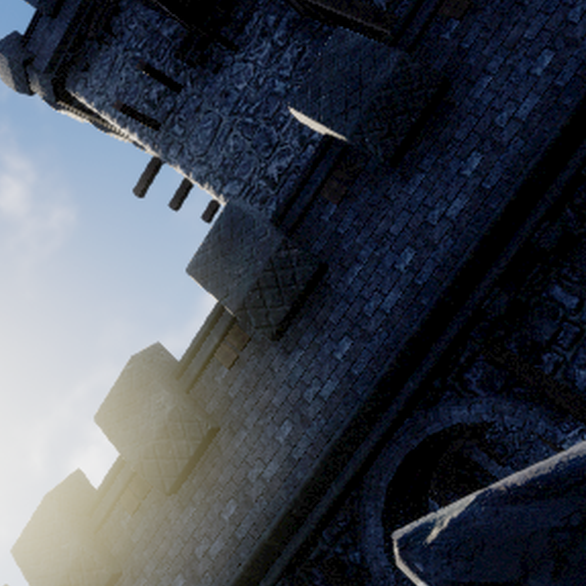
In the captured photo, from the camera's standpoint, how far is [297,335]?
32.2 feet

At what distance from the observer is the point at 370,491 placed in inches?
374

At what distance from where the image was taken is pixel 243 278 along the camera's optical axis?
9.73m

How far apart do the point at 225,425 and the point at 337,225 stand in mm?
3491

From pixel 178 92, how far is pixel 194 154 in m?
2.04

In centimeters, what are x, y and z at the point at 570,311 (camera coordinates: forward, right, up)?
(879, 330, -18)

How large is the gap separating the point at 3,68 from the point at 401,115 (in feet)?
57.3

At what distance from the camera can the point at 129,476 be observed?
35.3ft

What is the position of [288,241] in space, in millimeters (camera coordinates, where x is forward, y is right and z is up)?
(9553, -124, 769)

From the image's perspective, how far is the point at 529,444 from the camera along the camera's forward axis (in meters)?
25.9

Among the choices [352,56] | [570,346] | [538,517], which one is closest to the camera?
[538,517]

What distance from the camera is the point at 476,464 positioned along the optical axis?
23962 millimetres

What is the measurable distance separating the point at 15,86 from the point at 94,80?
3708mm

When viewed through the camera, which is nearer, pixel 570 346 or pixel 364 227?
pixel 570 346

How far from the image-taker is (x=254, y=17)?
17.1 meters

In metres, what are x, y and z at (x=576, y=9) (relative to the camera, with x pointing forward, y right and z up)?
(8.69, 3.45, 3.59)

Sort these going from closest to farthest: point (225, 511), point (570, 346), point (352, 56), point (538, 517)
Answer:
point (538, 517), point (570, 346), point (352, 56), point (225, 511)

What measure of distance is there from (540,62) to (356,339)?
4282 mm

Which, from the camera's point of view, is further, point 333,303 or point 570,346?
point 333,303

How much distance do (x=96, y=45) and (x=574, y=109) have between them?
15933 mm

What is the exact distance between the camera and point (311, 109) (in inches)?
377

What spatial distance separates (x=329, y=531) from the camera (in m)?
9.78

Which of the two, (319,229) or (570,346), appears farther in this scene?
(319,229)
